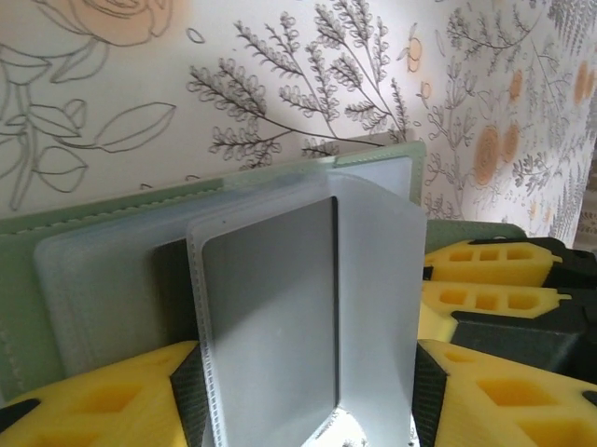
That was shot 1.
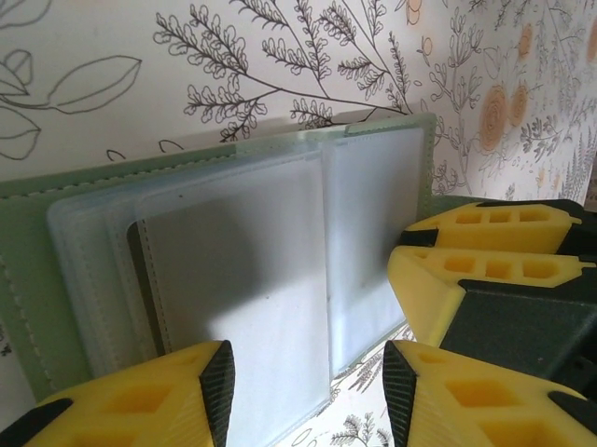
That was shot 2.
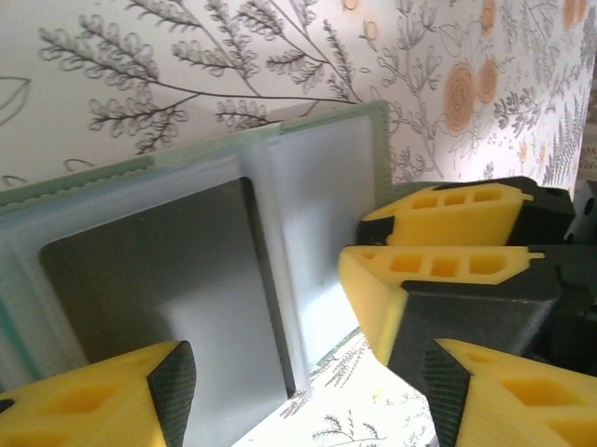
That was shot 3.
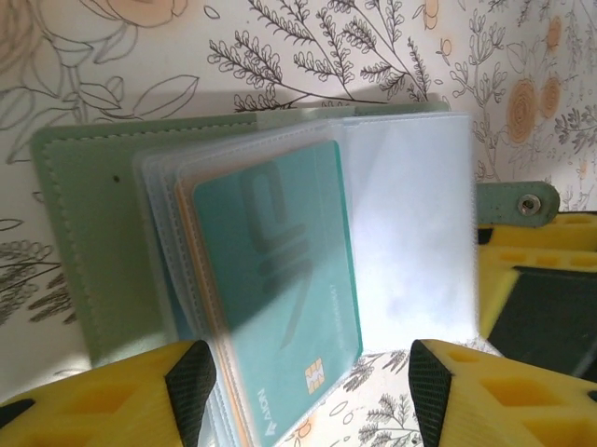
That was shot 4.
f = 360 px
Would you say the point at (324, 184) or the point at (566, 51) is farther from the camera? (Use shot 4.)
the point at (566, 51)

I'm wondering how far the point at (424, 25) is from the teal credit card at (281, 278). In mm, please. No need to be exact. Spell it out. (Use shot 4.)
one hundred twenty-seven millimetres

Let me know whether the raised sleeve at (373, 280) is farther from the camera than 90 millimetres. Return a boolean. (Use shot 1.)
true

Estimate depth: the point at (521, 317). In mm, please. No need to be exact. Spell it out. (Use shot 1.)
one hundred twenty-one millimetres

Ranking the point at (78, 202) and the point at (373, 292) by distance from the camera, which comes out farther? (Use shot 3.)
the point at (373, 292)

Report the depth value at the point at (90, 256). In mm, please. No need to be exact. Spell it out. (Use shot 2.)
seventy-seven millimetres

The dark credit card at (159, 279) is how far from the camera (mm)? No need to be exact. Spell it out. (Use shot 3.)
one hundred one millimetres

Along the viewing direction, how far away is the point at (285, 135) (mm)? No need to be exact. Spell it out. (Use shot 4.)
one hundred four millimetres

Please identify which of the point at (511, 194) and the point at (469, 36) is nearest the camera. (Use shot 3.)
the point at (511, 194)

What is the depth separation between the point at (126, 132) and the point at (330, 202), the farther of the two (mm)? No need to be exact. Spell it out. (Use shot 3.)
fifty-four millimetres

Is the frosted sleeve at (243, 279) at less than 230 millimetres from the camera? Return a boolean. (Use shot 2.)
true

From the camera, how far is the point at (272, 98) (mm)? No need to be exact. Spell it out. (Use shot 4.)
one hundred eighteen millimetres

